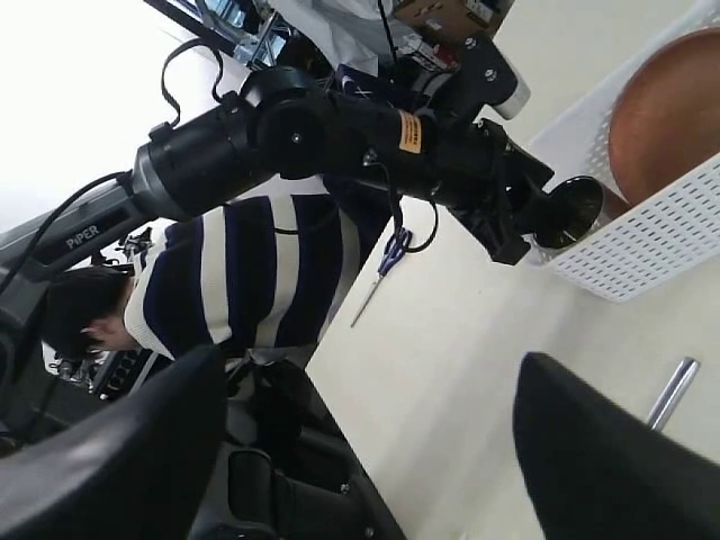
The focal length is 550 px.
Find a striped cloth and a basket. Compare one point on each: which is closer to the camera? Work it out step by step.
Striped cloth: at (231, 281), depth ≈ 124.4 cm
Basket: at (668, 233), depth ≈ 39.5 cm
Depths: 39.5 < 124.4
Closer: basket
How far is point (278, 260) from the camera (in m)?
1.235
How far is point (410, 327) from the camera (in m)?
0.710
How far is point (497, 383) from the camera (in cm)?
53.3
